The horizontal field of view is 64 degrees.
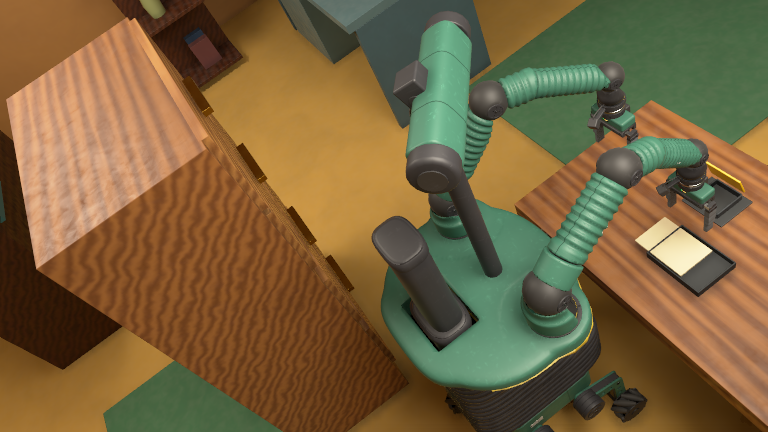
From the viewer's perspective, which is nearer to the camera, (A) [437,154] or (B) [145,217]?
(A) [437,154]

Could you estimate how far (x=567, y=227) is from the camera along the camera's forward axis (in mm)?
1324

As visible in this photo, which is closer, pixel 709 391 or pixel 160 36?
pixel 709 391

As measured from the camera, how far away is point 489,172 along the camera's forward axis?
10.168 ft

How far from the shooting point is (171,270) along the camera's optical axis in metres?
1.614

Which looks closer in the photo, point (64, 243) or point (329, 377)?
point (64, 243)

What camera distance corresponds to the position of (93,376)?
3.250m

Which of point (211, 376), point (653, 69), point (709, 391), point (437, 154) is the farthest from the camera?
point (653, 69)

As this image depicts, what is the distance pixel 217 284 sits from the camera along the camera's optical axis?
1.723m

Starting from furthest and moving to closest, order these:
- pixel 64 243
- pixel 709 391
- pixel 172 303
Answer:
pixel 709 391
pixel 172 303
pixel 64 243

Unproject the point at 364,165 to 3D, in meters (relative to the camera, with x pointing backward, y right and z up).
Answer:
(-3.452, -0.110, 0.285)

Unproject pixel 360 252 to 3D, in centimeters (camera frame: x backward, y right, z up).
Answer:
(-309.4, -11.9, -18.5)

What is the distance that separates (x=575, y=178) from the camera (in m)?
2.010

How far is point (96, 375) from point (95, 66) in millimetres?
1968

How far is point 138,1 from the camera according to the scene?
420.6 cm

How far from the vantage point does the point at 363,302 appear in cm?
291.0

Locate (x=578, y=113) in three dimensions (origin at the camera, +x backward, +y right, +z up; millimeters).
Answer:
(-3093, 984, 519)

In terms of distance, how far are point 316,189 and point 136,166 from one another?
197.5 centimetres

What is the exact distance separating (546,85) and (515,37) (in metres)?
2.376

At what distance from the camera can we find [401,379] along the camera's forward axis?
2.532 metres

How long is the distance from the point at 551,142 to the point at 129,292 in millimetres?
2164

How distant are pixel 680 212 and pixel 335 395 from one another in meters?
1.386

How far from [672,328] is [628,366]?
75.5 cm
